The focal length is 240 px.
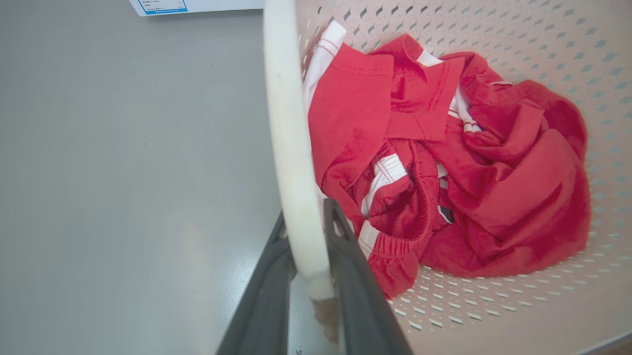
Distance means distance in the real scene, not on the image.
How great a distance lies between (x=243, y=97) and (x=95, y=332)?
0.697 feet

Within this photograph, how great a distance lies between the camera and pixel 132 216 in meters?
0.179

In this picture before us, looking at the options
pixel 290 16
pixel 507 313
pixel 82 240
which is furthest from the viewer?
pixel 82 240

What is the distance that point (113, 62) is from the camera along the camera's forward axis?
18.4cm

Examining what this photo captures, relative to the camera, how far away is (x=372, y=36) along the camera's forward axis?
0.182 m

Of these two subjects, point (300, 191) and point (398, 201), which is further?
point (398, 201)

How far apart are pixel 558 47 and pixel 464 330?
0.246 meters

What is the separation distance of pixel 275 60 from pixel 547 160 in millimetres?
231

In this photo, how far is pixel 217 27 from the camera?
204 mm

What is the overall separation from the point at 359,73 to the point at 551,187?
6.86 inches

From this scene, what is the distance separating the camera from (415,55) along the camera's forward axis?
210 mm

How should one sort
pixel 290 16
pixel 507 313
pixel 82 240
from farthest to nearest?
pixel 82 240 > pixel 507 313 > pixel 290 16

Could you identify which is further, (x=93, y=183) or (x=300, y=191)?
(x=93, y=183)

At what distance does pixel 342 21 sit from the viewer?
160 mm

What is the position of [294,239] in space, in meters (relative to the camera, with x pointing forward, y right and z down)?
(0.073, -0.006, 0.015)

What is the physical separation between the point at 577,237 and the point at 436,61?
7.30 inches

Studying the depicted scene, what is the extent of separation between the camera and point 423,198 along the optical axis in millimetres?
187

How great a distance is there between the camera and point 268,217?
0.202 meters

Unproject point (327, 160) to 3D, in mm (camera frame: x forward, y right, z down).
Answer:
(182, 9, -22)

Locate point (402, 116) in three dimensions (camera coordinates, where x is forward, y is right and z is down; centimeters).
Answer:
(18.9, 6.8, -5.8)

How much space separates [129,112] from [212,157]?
7.1 cm

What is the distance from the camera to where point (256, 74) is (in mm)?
209

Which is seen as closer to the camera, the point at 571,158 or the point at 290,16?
the point at 290,16
